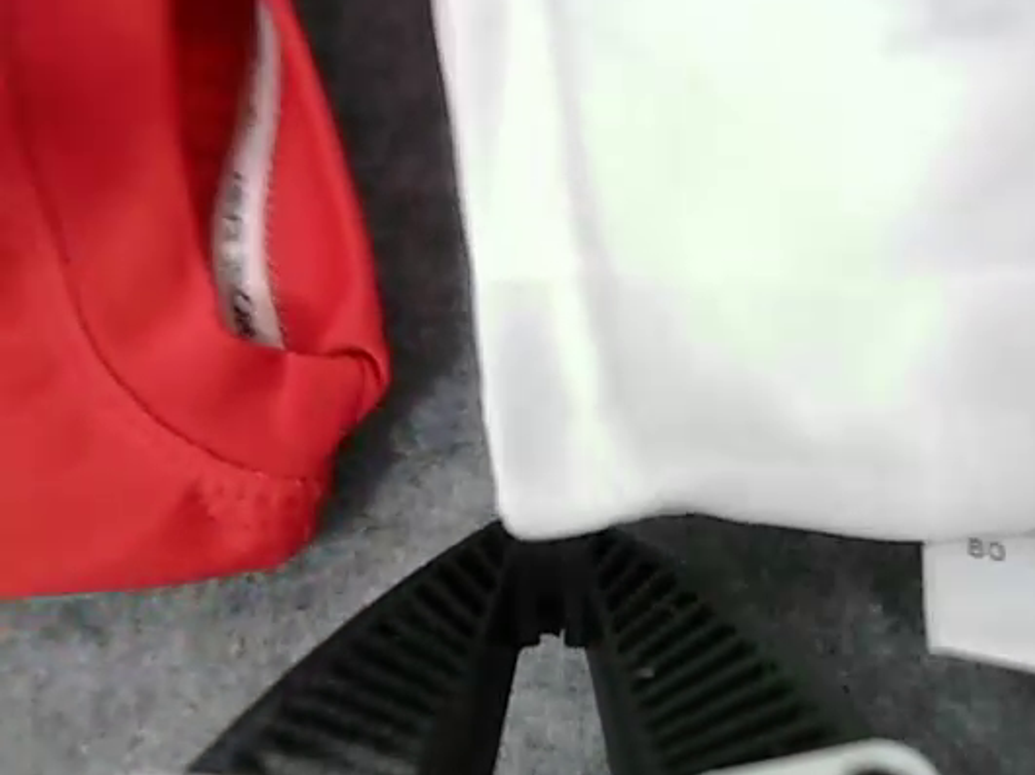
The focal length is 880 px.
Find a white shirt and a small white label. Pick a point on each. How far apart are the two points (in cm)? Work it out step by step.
White shirt: pixel (780, 256), depth ≈ 12.6 cm
Small white label: pixel (989, 598), depth ≈ 12.2 cm
Offset in the image plane ≈ 5.5 cm
Depth offset = 12.6 - 12.2 = 0.4 cm
Total distance = √(offset in the image plane² + depth offset²) = √(5.5² + 0.4²) = 5.5 cm
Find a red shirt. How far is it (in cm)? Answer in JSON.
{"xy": [139, 296], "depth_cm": 13.4}
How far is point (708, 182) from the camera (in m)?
0.129
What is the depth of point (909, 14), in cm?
12.7
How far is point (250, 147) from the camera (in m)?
0.143
